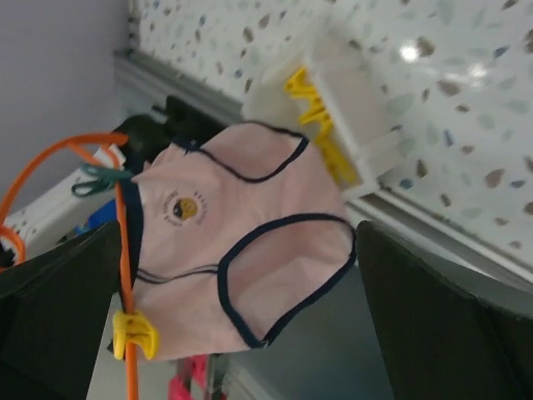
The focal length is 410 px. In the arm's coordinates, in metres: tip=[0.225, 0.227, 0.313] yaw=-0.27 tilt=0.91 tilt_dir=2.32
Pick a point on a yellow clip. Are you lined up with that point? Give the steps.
Yellow clip: at (133, 327)
Spot straight below the gripper: (515, 89)
Offset right in the image ~ -0.091 m
Offset up in the image ~ -0.116 m
Image right, in the arm's axes = (cos(yaw), sin(yaw)) = (cos(-0.27), sin(-0.27)) = (0.964, -0.267)
Image up, in the arm's axes = (-sin(yaw), cos(yaw)) = (0.267, 0.964)
Move = offset right * image right + offset up * image up = -0.091 * (0.964, -0.267) + (-0.116) * (0.267, 0.964) = (-0.119, -0.088) m
New position = tip + move = (0.225, 0.227) + (-0.119, -0.088) = (0.106, 0.139) m
Length of the move = sqrt((-0.119)**2 + (-0.088)**2) = 0.148 m
Lined up (within 0.02 m)? 0.148 >= 0.02, so no
